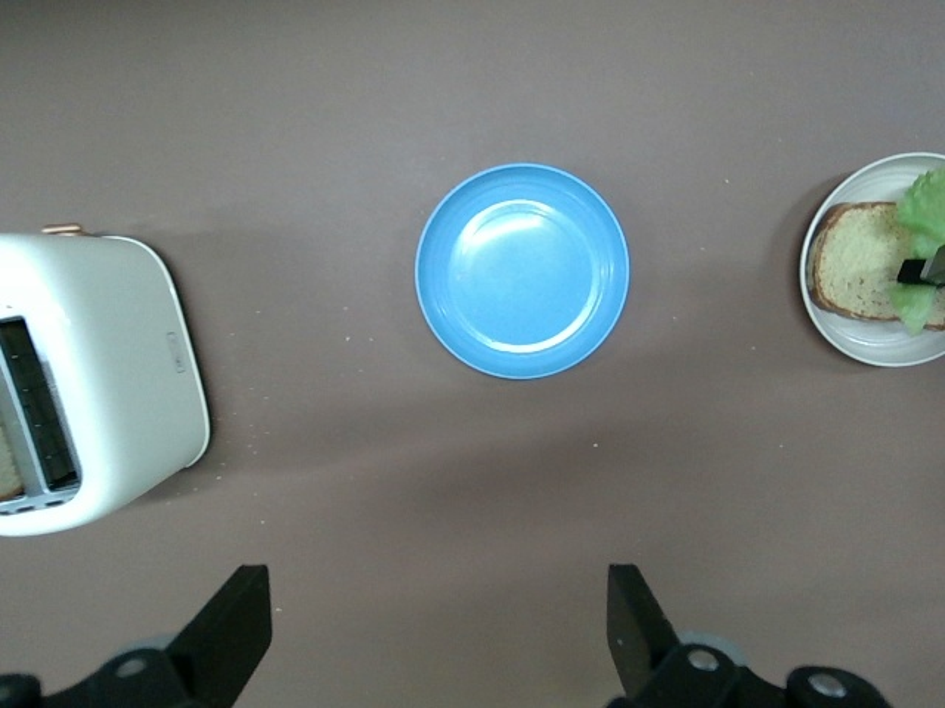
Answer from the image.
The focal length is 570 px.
Which direction in the camera image, left or right, would you advise sending the gripper so it ends up nearer the toaster?
left
Which side should I shove the toaster from, left or right, so it slides out of the frame across the closer side edge?
right
